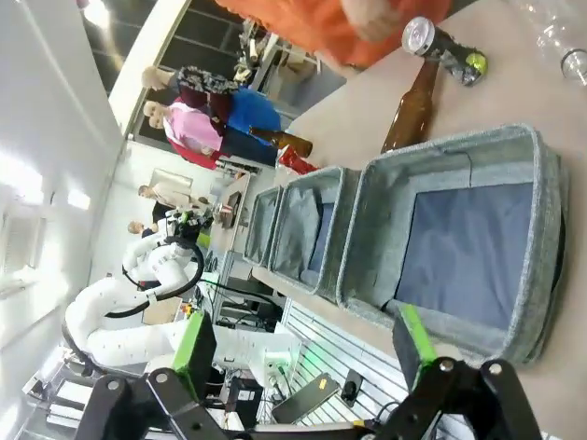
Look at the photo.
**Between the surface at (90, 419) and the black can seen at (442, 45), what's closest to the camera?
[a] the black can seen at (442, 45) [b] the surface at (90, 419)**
[b]

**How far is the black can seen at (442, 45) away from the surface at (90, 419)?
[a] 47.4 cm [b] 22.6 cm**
[a]

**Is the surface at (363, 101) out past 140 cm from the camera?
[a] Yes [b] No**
[b]

